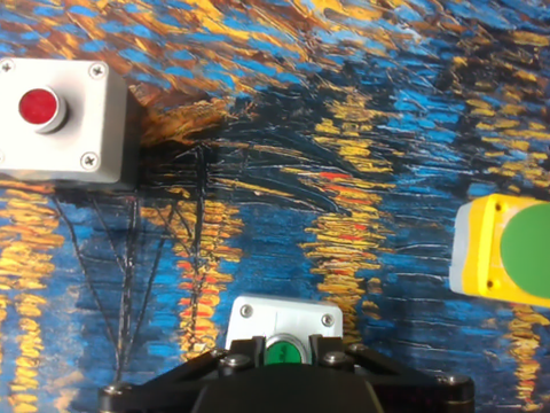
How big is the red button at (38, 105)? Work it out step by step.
Physical size ≈ 2.2 cm
Endpoints: (30, 123), (46, 91)
Size in the image = sqrt((46 - 30)^2 + (123 - 91)^2) = 36 px
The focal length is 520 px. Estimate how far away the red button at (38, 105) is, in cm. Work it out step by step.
Distance = focal length * physical size / size in the image = 520 * 2.2 / 36 = 31.8 cm
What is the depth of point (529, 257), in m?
0.328
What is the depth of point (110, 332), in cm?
39.9
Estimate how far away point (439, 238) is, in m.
0.411
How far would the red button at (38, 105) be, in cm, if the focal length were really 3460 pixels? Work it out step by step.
Distance = focal length * physical size / size in the image = 3460 * 2.2 / 36 = 211.4 cm
